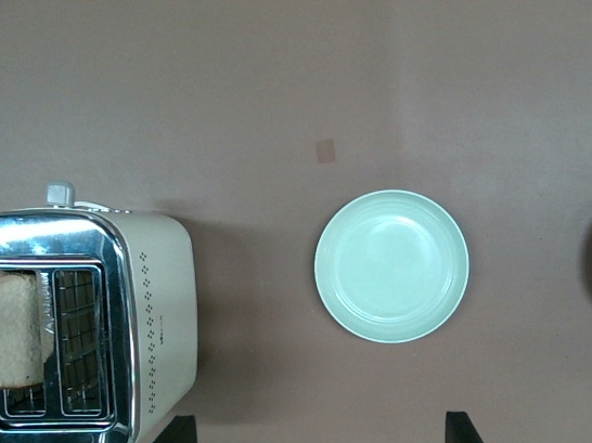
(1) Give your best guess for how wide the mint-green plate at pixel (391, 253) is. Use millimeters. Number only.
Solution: 200
